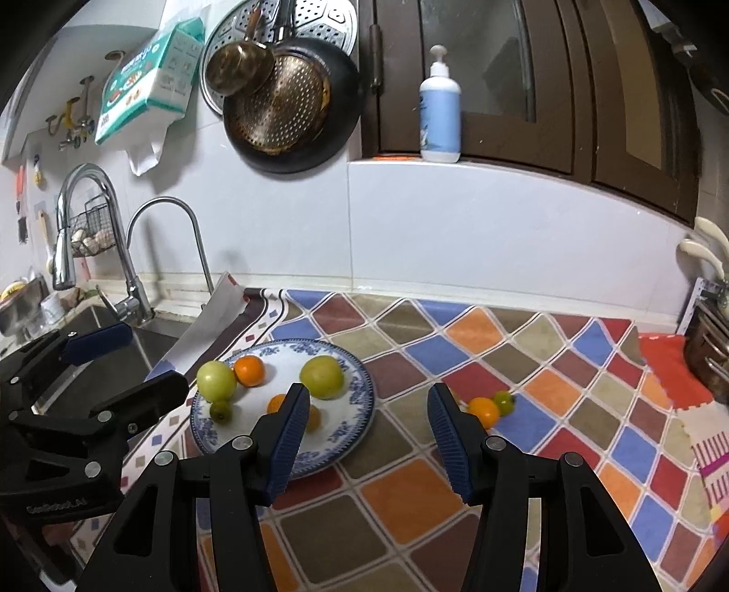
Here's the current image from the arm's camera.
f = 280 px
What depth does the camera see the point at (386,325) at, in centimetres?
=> Maybe 43.8 centimetres.
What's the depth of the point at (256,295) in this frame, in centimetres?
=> Roughly 47.8 centimetres.
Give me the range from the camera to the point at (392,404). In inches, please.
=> Its depth is about 12.0 inches.
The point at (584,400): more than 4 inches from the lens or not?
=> yes
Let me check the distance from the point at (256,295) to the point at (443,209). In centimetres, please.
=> 34.6 centimetres or so.
